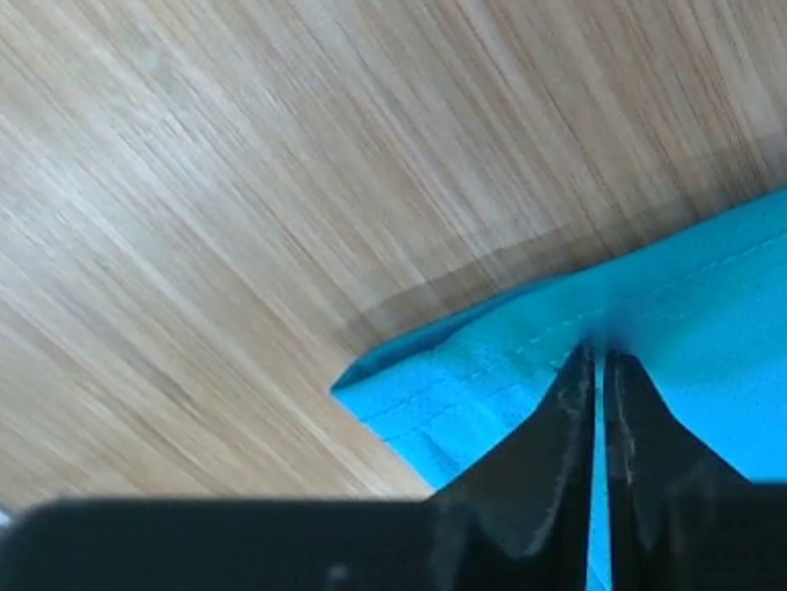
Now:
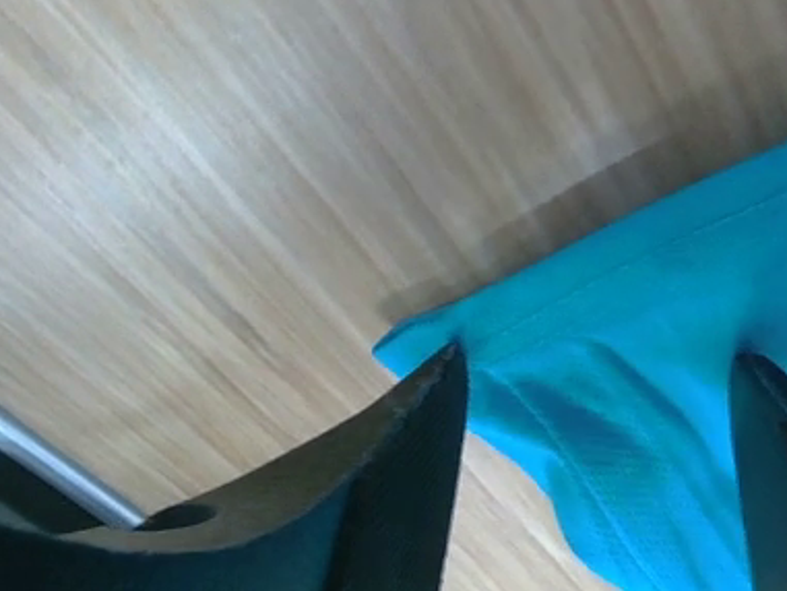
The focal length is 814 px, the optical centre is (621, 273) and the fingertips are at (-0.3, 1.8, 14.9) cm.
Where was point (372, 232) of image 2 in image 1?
[283, 300]
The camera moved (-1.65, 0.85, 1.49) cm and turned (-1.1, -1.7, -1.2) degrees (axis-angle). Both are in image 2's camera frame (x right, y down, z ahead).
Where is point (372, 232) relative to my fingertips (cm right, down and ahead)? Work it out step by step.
In image 1: (283, 300)
Lens distortion: small
Corrected for the turn = (283, 300) rotated by (1.1, 1.7, 1.2) degrees = (311, 277)
Parallax in x = 311 - 372 = -61 px
Pixels from centre = 311 - 621 = -310 px
Depth = (focal length · move right - pixels from centre · move ahead) / parallax = (814 · (-1.65) - (-310) · 1.49) / (-61) = (-1343.1 - (-461.9)) / (-61) = -881.2 / (-61) = 14.4 cm
Right of the camera = (x - centre x) · depth / focal length = (372 - 621) · 14.4 / 814 = -4.4 cm
Down from the camera = (y - centre y) · depth / focal length = (232 - 273) · 14.4 / 814 = -0.7 cm
Offset = (right, down, depth) - fingertips = (-4.4, -0.7, 14.4) - (-0.3, 1.8, 14.9) = (-4.1, -2.5, -0.5) cm
Would the fingertips close on that exact spot? no
